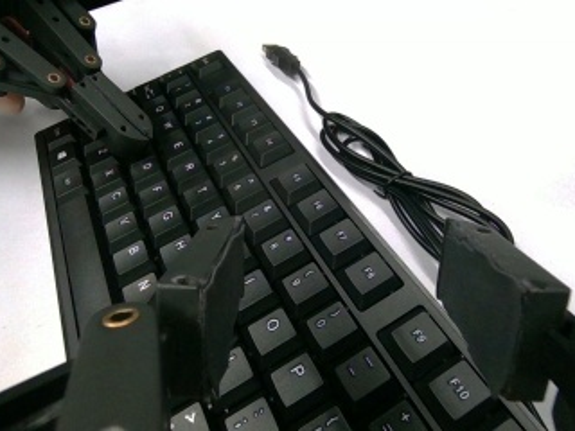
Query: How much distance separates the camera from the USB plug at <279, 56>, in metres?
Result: 0.264 metres
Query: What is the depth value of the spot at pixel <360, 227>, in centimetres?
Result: 15.6 centimetres
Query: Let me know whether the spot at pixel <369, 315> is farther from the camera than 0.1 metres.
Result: yep
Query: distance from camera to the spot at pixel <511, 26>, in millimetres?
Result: 255 millimetres
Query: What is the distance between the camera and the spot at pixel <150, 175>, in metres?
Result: 0.199 metres
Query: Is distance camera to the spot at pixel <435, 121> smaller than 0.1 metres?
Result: nope
